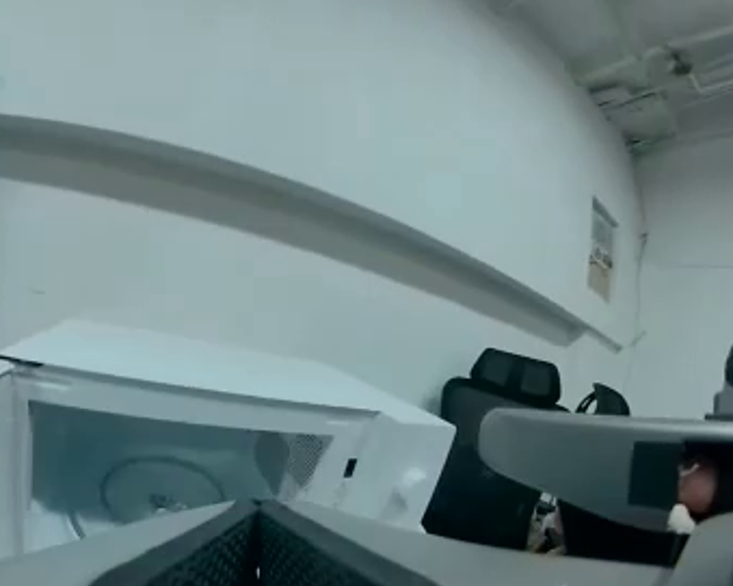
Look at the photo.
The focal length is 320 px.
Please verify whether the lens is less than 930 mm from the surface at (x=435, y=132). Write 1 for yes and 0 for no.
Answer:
0
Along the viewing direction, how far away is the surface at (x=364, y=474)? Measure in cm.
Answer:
Approximately 31.8 cm.
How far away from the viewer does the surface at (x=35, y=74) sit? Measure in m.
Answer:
Approximately 0.546 m.
